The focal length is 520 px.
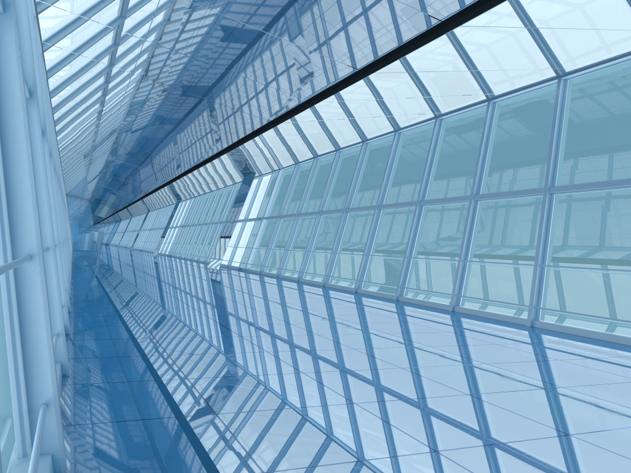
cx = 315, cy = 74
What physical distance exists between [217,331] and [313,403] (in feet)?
10.5

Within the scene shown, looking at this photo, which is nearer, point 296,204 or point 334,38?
point 334,38

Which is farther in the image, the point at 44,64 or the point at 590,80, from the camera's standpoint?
the point at 590,80

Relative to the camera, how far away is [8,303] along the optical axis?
3858 centimetres

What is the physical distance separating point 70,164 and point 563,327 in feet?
62.7

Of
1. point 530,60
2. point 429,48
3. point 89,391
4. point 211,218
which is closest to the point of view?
point 89,391

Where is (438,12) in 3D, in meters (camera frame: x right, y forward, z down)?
(1.36, 5.79, -0.68)

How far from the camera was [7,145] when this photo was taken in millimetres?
2658

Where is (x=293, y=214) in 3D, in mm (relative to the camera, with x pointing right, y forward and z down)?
(-849, 20259, 5464)

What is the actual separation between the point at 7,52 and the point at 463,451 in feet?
10.9

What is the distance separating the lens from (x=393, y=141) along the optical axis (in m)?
15.4

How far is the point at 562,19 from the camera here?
20.8 feet

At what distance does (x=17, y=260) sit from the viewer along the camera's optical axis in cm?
200

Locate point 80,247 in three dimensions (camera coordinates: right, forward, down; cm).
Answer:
(-926, 2056, 683)

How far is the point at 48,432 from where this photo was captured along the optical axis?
7.91 ft

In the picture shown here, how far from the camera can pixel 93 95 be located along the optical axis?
12426 mm

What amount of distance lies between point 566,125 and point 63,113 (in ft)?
161

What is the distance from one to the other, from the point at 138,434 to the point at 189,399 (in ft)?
2.47

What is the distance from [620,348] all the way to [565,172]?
48.4 metres

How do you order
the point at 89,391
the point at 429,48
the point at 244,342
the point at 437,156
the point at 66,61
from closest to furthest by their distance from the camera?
1. the point at 89,391
2. the point at 244,342
3. the point at 429,48
4. the point at 66,61
5. the point at 437,156

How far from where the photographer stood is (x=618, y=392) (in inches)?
173

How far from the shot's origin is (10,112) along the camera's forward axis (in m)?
2.70

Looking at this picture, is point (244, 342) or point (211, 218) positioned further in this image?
point (211, 218)
